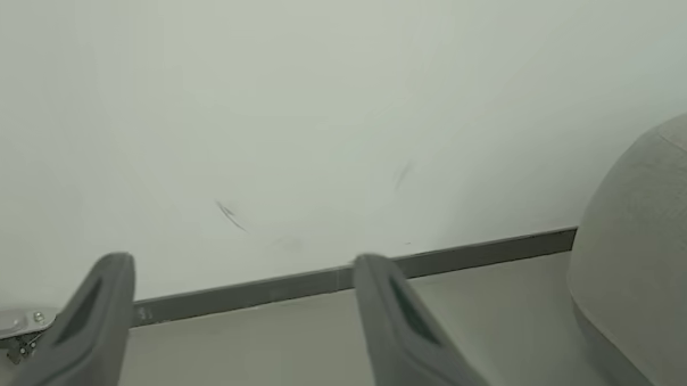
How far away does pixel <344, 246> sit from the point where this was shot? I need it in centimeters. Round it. approx. 88 cm
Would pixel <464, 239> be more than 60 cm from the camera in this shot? yes
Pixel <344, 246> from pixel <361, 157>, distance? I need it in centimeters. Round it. approx. 15 cm
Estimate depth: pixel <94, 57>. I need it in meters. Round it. approx. 0.65 m
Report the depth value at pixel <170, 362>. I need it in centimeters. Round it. approx. 77 cm
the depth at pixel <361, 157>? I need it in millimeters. approx. 821 mm
